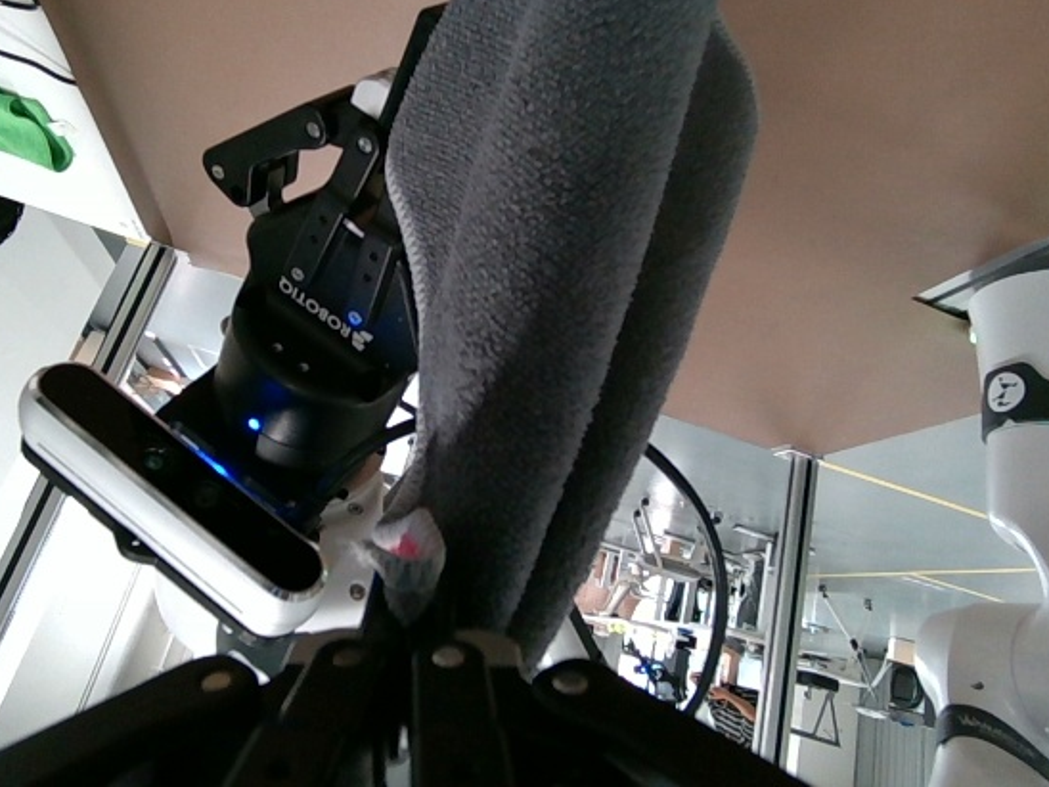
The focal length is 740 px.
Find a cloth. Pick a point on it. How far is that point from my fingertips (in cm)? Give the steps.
Where the fingertips would meet: pixel (421, 600), depth ≈ 16.4 cm
Cloth: pixel (573, 131), depth ≈ 13.6 cm
Forward = object depth − fingertip depth = 13.6 − 16.4 = -2.8 cm
Right of the fingertips ≈ 3.0 cm
Down from the fingertips ≈ -9.6 cm
Straight-line distance = √(forward² + right² + down²) = √((-2.8)² + 3.0² + (-9.6)²) = 10.4 cm
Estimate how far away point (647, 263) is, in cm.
15.7
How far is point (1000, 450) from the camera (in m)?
0.633
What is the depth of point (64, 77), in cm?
81.2
